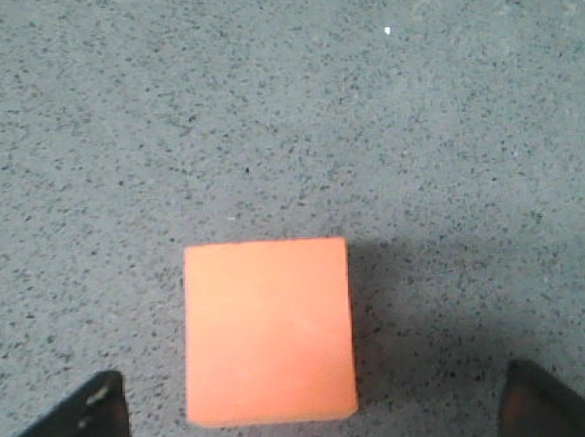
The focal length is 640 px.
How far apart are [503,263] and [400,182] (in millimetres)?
62

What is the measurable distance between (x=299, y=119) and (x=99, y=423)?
24.3 centimetres

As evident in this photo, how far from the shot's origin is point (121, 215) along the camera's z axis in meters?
0.304

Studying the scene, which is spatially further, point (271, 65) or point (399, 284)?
point (271, 65)

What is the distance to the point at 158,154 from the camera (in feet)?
1.035

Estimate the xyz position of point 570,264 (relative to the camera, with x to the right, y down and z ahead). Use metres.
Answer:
(0.131, 0.022, 0.299)

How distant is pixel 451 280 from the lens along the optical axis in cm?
29.5

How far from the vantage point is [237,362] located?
220 millimetres

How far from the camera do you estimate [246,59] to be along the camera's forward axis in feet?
1.104

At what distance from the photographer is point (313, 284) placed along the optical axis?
231 millimetres

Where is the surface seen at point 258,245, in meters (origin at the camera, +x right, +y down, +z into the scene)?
(-0.012, 0.010, 0.236)

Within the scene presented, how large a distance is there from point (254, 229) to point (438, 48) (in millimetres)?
140

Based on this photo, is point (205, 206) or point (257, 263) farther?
point (205, 206)

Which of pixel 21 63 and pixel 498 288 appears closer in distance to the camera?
pixel 498 288

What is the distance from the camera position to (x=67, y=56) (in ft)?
1.097

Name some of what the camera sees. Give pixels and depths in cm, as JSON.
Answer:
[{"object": "lone cube", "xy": [271, 332], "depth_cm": 22.4}]

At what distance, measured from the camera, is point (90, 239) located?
29.9 cm

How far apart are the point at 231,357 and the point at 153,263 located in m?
0.090
